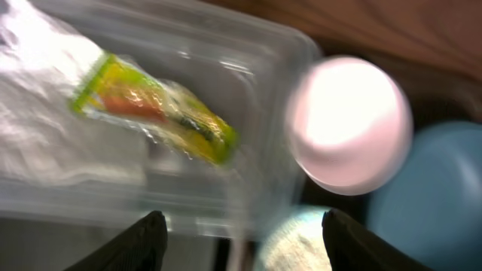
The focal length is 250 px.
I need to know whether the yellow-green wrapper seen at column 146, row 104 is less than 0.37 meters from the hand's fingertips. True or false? True
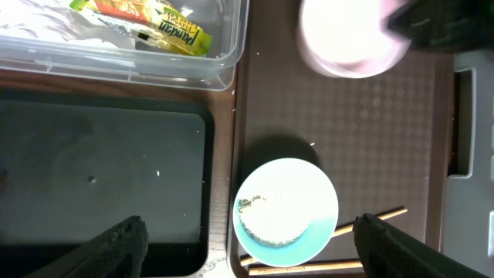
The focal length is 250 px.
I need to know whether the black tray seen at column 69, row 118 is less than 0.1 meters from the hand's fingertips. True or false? False
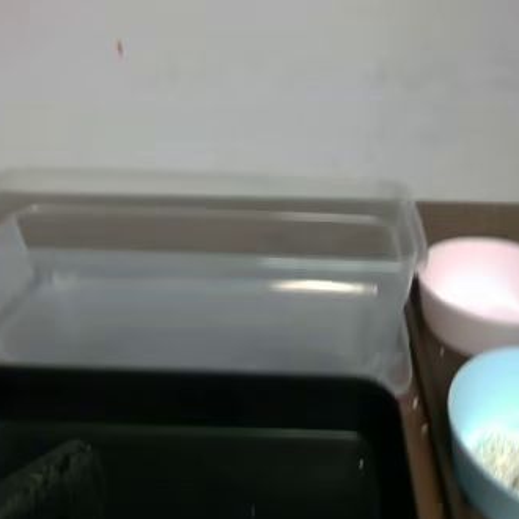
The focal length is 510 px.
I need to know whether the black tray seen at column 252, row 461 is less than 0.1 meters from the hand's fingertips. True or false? False
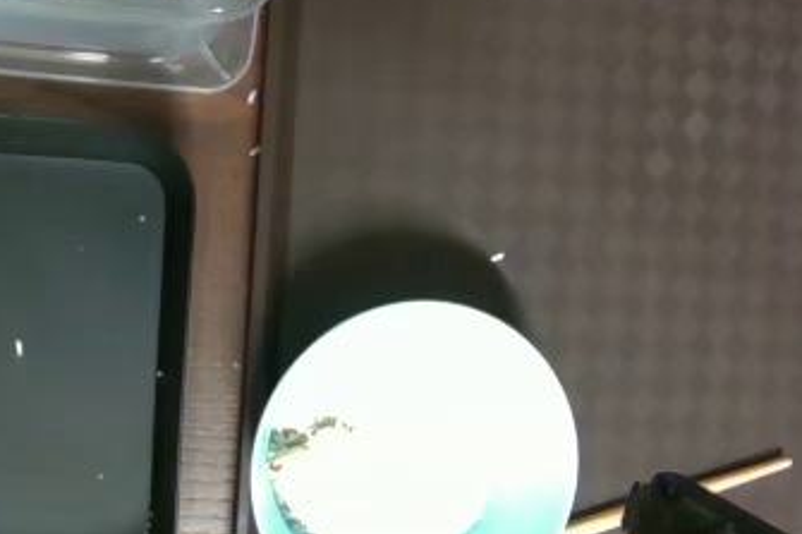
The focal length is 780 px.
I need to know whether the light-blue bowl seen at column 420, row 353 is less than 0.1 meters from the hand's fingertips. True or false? False
